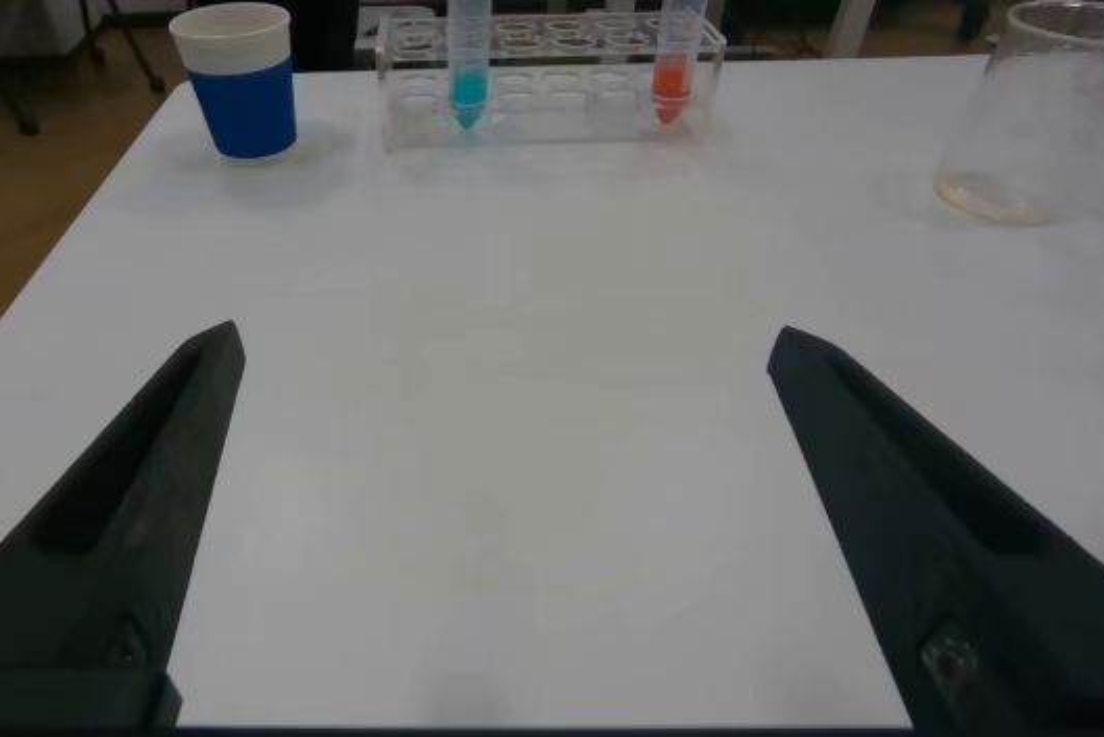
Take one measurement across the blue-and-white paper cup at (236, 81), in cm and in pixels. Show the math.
Physical size ≈ 6.4 cm
Endpoints: (192, 84), (290, 78)
Apparent size = √((290 − 192)² + (84 − 78)²) = 98 px
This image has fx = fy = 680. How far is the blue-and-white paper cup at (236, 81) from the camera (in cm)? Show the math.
Depth = focal length × physical size / apparent size = 680 × 6.4 / 98 = 44.4 cm
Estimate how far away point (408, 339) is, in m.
0.345
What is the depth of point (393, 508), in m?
0.272
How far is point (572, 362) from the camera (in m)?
0.331
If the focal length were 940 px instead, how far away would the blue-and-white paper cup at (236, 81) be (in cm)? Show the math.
Depth = focal length × physical size / apparent size = 940 × 6.4 / 98 = 61.4 cm
